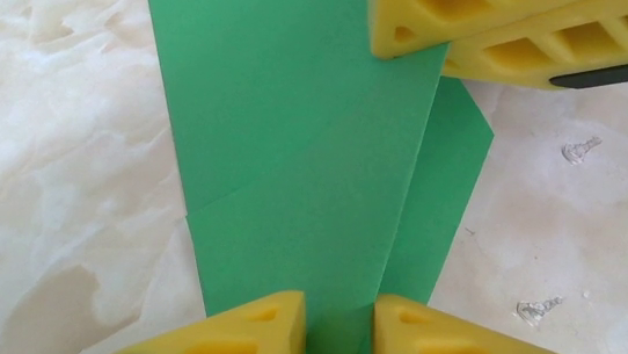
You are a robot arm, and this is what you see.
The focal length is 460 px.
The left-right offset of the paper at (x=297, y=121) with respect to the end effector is 1cm to the left.
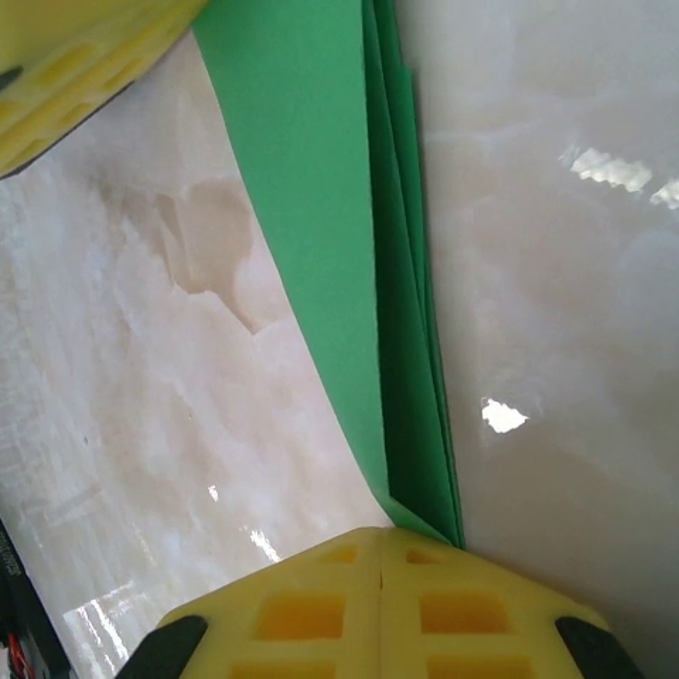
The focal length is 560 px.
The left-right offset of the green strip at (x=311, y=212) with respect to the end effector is 1cm to the left.
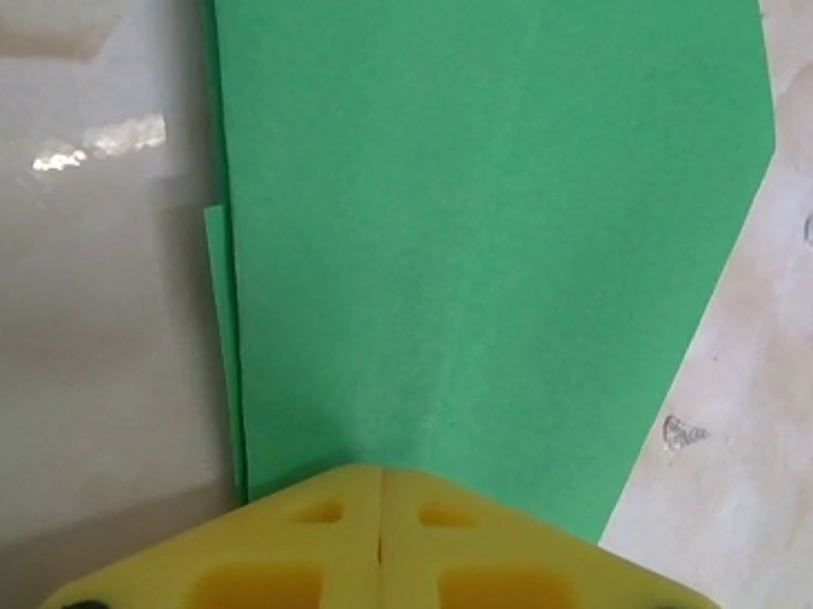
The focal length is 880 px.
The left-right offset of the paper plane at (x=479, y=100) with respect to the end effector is 1cm to the right.
